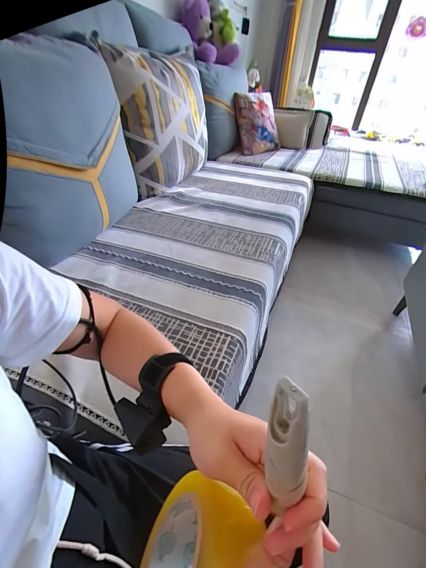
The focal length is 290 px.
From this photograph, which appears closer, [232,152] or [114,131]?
[114,131]

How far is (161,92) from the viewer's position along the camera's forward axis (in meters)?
1.089

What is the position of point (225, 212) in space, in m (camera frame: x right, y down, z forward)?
(0.052, -0.291, 1.172)

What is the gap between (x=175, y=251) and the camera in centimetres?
93.5

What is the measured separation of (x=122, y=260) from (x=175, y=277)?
0.617 ft

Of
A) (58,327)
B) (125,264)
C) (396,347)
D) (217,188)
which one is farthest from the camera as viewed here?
(217,188)

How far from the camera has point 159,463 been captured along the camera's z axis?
1.332 ft

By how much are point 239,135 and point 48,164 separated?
1.351 meters

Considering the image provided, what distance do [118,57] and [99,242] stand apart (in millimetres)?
612

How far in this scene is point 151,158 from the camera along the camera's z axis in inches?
45.34

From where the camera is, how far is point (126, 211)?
1.067 metres

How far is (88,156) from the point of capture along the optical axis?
80.8cm

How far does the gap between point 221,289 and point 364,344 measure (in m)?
0.823

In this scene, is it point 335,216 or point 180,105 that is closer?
point 180,105

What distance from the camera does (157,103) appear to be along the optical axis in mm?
1084

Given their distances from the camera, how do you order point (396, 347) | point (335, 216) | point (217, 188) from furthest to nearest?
point (335, 216) > point (217, 188) > point (396, 347)

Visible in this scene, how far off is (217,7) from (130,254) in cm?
132.8

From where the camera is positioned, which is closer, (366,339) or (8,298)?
(8,298)

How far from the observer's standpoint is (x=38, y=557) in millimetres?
242

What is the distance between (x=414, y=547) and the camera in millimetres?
708

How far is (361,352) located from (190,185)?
3.514ft

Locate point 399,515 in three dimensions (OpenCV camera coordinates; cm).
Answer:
(49.7, 61.6, 76.8)

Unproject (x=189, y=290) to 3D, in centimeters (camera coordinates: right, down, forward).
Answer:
(-6.5, 1.7, 78.6)
